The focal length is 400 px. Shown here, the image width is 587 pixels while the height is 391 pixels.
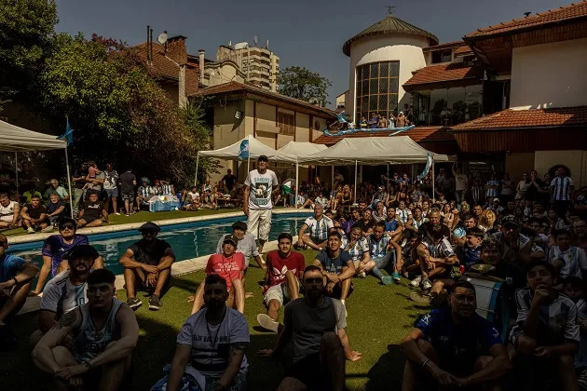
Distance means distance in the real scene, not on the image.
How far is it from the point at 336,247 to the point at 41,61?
15806 mm

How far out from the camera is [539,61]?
52.1 feet

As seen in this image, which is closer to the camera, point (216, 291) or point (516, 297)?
point (216, 291)

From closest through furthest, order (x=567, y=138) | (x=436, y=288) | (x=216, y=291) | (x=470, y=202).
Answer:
(x=216, y=291) < (x=436, y=288) < (x=567, y=138) < (x=470, y=202)

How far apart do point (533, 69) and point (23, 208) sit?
61.7ft

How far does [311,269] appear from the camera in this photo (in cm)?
380

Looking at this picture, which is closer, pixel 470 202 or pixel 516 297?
pixel 516 297

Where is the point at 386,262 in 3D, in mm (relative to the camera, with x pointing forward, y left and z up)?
(8031, -1876, -1367)

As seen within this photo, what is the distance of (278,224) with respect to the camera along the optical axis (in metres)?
16.2

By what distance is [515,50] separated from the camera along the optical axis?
1630 centimetres

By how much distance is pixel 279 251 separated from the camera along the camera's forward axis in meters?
5.90

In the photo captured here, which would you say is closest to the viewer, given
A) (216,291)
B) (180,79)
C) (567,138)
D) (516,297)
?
(216,291)

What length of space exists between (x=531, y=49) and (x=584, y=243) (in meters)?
13.2

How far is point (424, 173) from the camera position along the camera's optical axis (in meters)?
14.9

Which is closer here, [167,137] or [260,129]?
[167,137]

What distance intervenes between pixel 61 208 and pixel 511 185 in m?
16.2

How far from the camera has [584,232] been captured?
5820 millimetres

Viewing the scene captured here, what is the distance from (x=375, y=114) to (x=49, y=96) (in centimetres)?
1915

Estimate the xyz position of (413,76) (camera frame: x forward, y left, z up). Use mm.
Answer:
(26672, -8045, 7983)

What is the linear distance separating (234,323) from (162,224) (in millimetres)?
11023

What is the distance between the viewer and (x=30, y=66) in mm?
15234

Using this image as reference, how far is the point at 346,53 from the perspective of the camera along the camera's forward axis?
30.9 m

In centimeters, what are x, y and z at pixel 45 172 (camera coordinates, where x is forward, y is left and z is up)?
(1759, 1101, 101)
